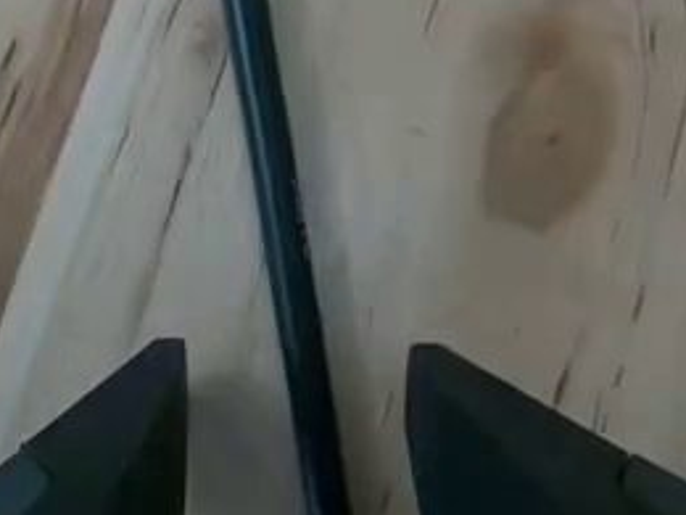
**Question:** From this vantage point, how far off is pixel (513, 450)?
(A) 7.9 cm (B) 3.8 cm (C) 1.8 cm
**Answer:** (A) 7.9 cm

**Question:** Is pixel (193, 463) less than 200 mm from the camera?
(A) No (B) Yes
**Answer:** (B) Yes

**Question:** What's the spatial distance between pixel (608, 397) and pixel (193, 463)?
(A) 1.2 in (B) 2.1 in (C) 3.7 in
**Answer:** (B) 2.1 in

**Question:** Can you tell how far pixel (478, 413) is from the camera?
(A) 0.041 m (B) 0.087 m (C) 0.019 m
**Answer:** (B) 0.087 m

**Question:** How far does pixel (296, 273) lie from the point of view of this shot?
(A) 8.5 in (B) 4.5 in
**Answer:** (B) 4.5 in

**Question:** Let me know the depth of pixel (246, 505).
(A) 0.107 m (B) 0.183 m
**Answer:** (A) 0.107 m

